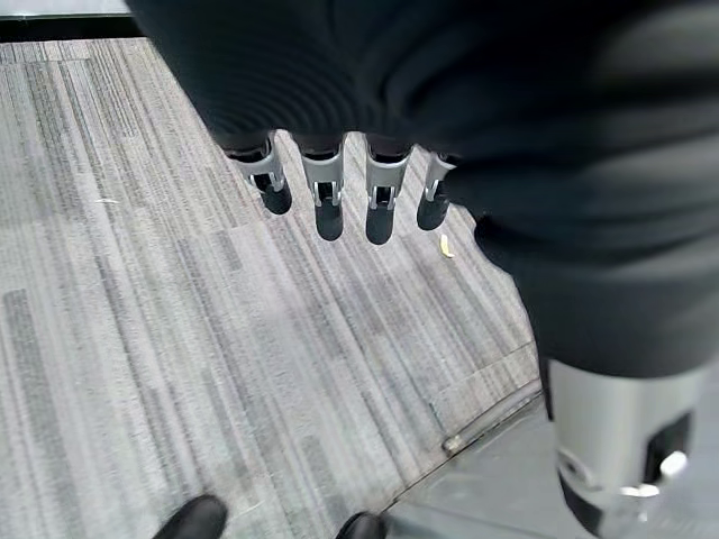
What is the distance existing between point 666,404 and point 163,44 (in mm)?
115

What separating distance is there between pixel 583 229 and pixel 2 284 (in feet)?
2.62

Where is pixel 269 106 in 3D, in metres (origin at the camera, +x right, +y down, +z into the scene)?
(-0.021, -0.040, 0.077)

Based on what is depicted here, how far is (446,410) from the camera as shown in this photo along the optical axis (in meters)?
0.71

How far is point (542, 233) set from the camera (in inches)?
2.25

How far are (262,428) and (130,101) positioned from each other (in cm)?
74.6

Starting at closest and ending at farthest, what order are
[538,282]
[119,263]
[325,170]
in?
[538,282], [325,170], [119,263]

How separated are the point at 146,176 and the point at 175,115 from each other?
18.0cm

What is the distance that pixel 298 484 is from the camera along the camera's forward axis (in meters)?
0.57

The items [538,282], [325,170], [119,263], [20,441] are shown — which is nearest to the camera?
[538,282]

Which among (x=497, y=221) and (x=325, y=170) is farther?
(x=325, y=170)

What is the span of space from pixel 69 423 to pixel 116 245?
0.30 meters

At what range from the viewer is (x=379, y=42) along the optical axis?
5.2 cm

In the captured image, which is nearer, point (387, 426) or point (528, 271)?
point (528, 271)

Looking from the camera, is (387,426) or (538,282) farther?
(387,426)

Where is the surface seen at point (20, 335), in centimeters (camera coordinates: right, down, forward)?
(-53.2, 6.9, 53.8)

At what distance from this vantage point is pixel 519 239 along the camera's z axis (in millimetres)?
61

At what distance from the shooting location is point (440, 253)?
34.31 inches

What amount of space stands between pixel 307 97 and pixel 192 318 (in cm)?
63.5

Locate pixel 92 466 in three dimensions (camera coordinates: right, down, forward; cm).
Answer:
(-39.1, 25.2, 50.1)

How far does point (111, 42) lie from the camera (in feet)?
2.65

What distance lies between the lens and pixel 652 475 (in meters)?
0.07

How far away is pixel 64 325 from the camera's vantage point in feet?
1.85
